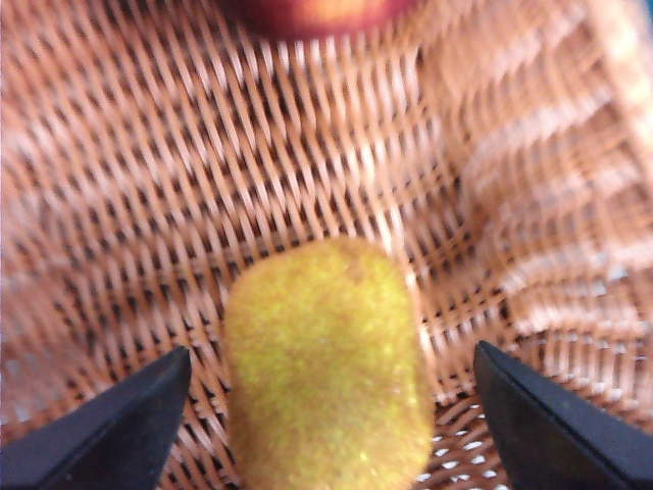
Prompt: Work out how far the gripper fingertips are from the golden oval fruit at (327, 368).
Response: 1.5 cm

